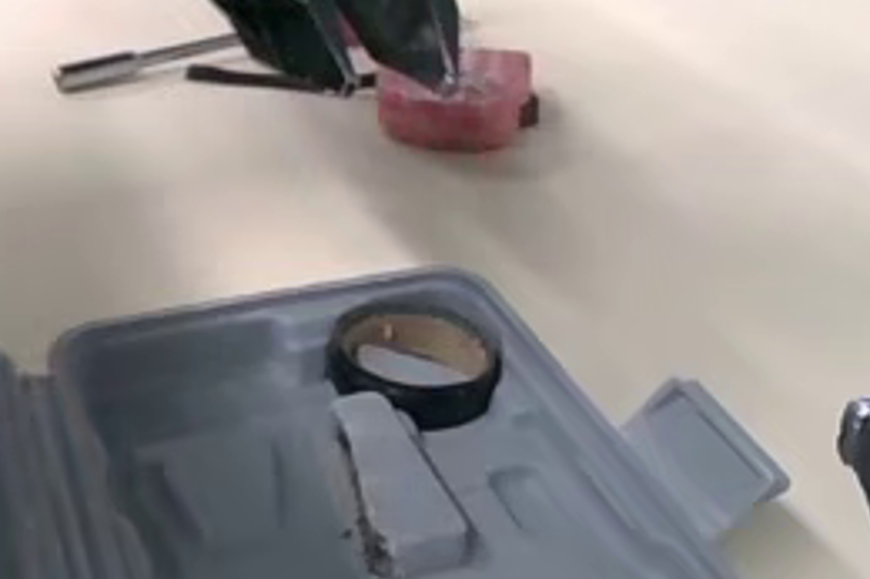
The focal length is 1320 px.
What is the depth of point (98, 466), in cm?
30.0
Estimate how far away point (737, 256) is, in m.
0.40
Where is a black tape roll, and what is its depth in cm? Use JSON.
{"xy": [423, 333], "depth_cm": 33.5}
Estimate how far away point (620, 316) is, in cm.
37.1
